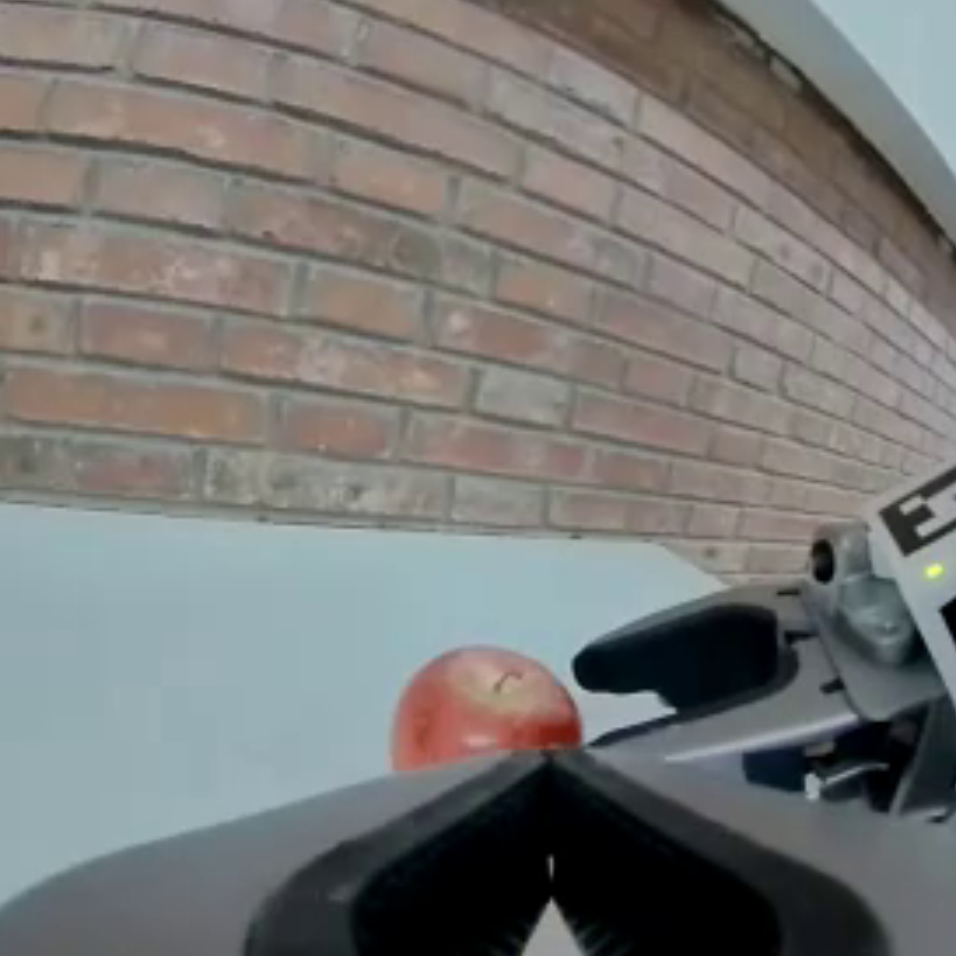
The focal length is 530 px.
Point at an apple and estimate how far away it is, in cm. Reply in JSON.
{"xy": [478, 702], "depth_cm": 18.8}
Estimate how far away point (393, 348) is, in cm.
47.8
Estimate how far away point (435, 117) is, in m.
0.42
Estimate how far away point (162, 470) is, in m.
0.40
